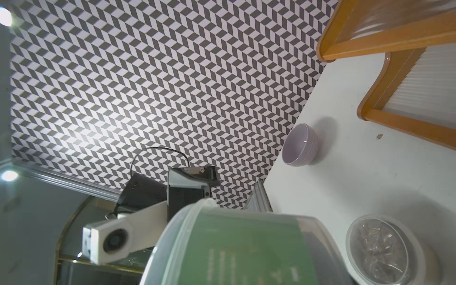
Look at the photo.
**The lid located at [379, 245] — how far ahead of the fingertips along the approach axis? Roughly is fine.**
About 2 in.

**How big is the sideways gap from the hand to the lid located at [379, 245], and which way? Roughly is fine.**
6 in to the right, approximately.

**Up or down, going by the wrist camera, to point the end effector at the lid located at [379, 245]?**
Needs to go down.

